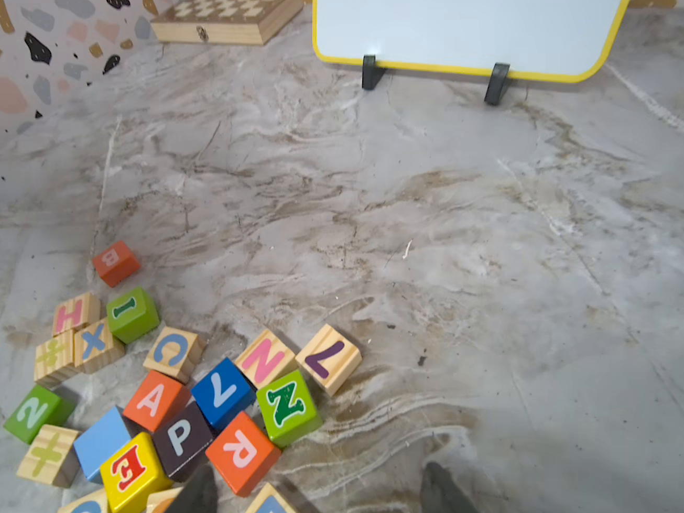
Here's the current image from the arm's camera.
When the green block at 290,413 is pulled away from the plain light blue block at 97,444, which side of the green block at 290,413 goes first, left or right?
right
If a tool must reach the green block at 290,413 from the side not facing the plain light blue block at 97,444, is that right or left, from the camera's view?
right
